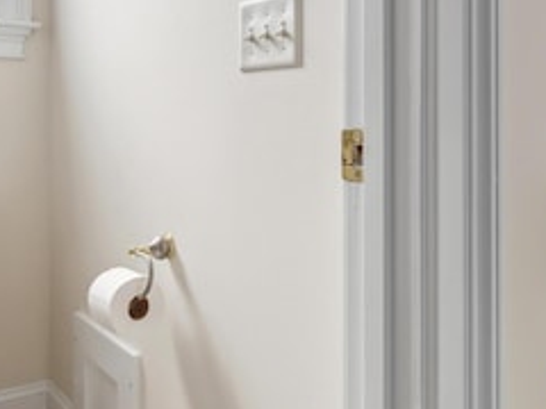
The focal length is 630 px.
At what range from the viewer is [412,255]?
2.57 ft

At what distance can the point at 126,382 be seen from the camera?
1.53m

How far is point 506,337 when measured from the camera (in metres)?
0.78

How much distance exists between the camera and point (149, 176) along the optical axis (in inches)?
57.6

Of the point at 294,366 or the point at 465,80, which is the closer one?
the point at 465,80

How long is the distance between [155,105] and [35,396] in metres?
1.18

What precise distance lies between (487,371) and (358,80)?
0.38 metres

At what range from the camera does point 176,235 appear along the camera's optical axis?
1355mm

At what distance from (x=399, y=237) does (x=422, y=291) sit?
7cm

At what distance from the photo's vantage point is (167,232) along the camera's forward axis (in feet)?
4.57

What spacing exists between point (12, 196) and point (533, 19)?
1.70m

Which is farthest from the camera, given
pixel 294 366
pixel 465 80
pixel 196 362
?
pixel 196 362

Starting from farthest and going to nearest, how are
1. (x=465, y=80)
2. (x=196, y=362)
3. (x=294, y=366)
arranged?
(x=196, y=362) > (x=294, y=366) > (x=465, y=80)

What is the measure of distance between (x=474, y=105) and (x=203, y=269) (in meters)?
0.69

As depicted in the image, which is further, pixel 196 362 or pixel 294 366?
pixel 196 362

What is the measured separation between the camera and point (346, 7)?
814 millimetres

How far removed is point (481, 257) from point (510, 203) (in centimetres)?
7

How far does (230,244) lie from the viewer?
1176 millimetres

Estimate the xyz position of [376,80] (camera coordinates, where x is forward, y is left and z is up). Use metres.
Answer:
(0.78, -0.13, 0.16)

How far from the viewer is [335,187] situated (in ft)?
3.02

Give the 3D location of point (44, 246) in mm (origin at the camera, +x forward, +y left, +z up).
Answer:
(2076, 732, -121)

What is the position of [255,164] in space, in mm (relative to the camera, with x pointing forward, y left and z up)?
(1091, 29, 74)
